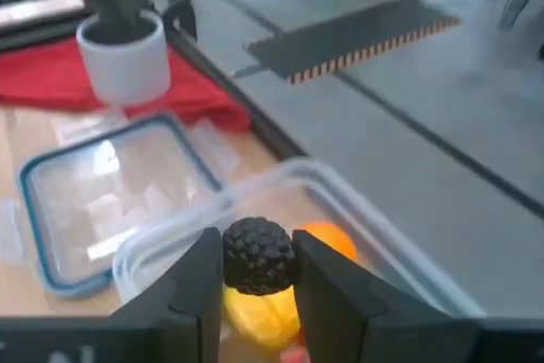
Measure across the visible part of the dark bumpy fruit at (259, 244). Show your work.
Actual span ~ 2.3 cm
Opposite edges: (258, 217), (261, 294)
Span in pixels = sqrt((261 - 258)**2 + (294 - 217)**2) = 77 px
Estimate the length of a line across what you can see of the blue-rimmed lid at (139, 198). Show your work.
Actual span ~ 17.0 cm
Opposite edges: (33, 235), (213, 173)
Span in pixels = sqrt((213 - 33)**2 + (235 - 173)**2) = 190 px
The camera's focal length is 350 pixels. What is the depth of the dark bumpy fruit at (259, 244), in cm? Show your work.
Depth = focal length * actual span / span in pixels = 350 * 2.3 / 77 = 10.5 cm
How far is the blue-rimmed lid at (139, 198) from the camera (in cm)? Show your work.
Depth = focal length * actual span / span in pixels = 350 * 17.0 / 190 = 31.3 cm
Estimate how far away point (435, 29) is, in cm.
231.0
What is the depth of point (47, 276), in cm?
27.5
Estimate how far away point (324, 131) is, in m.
1.67
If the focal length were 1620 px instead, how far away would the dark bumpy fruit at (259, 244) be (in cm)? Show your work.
Depth = focal length * actual span / span in pixels = 1620 * 2.3 / 77 = 48.4 cm
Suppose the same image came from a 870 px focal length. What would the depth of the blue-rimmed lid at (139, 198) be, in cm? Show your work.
Depth = focal length * actual span / span in pixels = 870 * 17.0 / 190 = 77.8 cm
